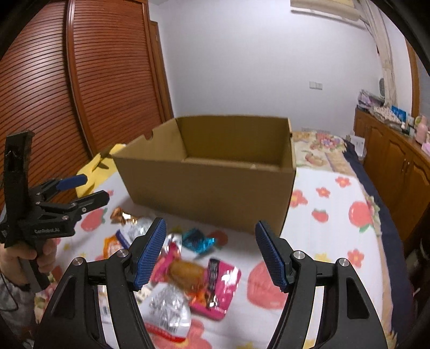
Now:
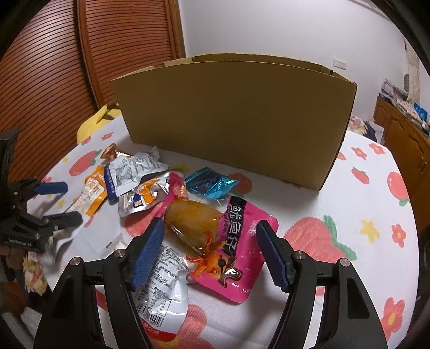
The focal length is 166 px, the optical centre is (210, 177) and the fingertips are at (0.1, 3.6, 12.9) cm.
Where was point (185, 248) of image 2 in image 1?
[183, 288]
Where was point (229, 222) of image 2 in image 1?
[210, 272]
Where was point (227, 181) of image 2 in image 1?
[209, 240]
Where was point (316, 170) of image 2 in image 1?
[272, 226]
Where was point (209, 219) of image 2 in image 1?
[198, 271]
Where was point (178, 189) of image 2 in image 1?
[175, 252]
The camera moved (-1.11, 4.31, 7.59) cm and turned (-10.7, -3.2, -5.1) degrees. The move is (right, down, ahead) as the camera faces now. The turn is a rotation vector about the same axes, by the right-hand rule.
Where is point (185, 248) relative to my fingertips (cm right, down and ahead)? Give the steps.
Match in image 1: (183, 288)
Lens distortion: too large to triangulate
Depth ≈ 11.5 cm
Right of the camera ≈ -1.9 cm
Down from the camera ≈ 5.3 cm
From the fingertips = (right, down, depth) − fingertips = (-1.9, 5.3, 11.5) − (0.1, 3.6, 12.9) = (-2.0, 1.7, -1.4) cm
Between the fingers? maybe
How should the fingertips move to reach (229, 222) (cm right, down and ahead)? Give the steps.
Match in image 1: (210, 272)
Lens distortion: too large to triangulate
Depth ≈ 11.2 cm
Right of the camera = (x − centre x) × depth / focal length = (229 − 210) × 11.2 / 166 = 1.3 cm
Down from the camera = (y − centre y) × depth / focal length = (222 − 177) × 11.2 / 166 = 3.0 cm
From the fingertips = (right, down, depth) − fingertips = (1.3, 3.0, 11.2) − (0.1, 3.6, 12.9) = (1.2, -0.6, -1.7) cm
Between the fingers? yes
